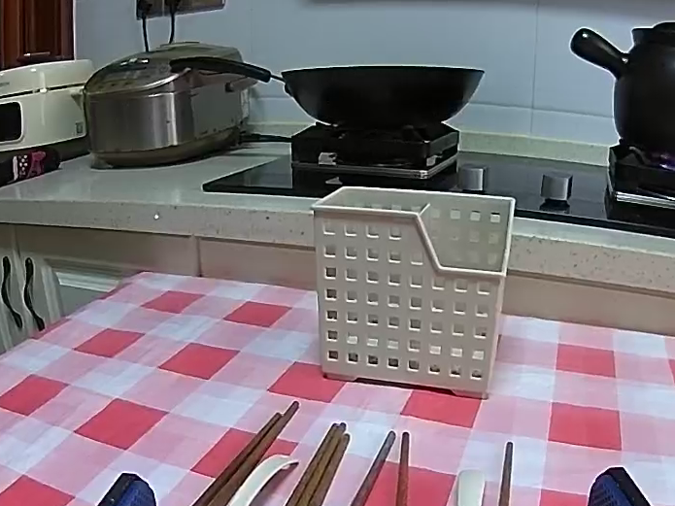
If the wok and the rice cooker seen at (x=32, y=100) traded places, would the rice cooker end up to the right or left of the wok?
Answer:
right
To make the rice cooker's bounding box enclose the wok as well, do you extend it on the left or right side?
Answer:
right
